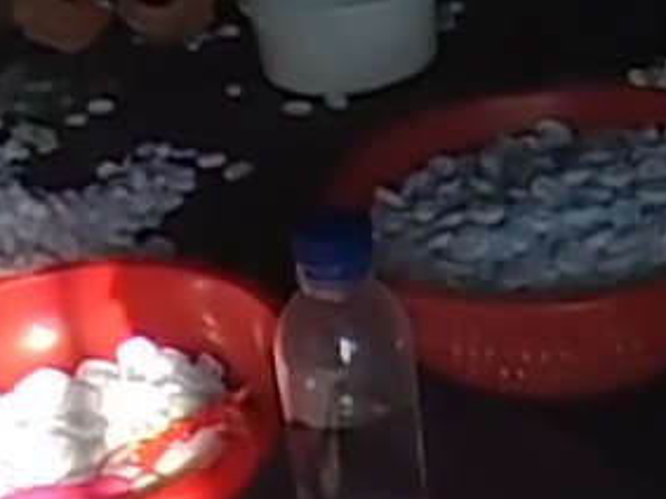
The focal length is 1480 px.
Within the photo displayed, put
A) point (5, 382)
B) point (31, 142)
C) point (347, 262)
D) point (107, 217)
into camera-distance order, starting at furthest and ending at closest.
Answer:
point (31, 142)
point (107, 217)
point (5, 382)
point (347, 262)

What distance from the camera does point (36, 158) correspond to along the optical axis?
3.809 ft

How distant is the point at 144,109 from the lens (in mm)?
1216

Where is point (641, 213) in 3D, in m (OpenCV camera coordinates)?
(0.156, -0.018, 0.740)

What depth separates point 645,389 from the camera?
0.741m

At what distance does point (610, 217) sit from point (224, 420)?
0.218 meters

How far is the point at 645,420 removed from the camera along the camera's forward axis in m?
0.732

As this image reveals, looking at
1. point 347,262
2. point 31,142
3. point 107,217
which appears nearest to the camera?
point 347,262

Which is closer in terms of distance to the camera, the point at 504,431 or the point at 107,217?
the point at 504,431

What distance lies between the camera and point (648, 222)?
0.732 metres

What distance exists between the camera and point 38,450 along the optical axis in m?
0.734

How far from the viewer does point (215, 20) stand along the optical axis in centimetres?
131.1

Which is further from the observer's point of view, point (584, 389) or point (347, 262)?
point (584, 389)

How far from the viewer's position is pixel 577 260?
0.717 metres

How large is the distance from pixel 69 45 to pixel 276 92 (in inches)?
9.22

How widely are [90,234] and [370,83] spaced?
0.287m

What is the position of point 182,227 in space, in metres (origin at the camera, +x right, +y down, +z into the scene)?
(-0.103, -0.015, 1.016)

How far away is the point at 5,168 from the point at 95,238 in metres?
0.168

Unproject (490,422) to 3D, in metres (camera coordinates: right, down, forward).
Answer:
(0.079, 0.086, 0.731)

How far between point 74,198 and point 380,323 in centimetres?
46.2

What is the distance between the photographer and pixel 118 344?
81.0cm

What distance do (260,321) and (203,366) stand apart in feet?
0.141

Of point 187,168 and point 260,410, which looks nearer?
point 260,410
